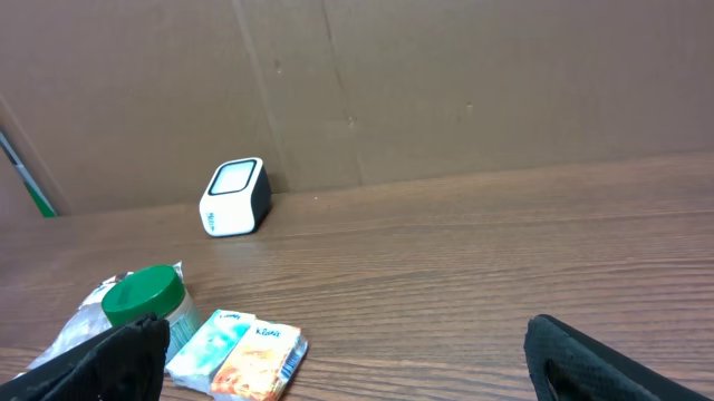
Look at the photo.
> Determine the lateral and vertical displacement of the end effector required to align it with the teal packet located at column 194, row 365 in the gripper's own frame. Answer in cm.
13.8 cm left and 18.8 cm down
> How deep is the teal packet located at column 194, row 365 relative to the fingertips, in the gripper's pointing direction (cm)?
approximately 14.8 cm
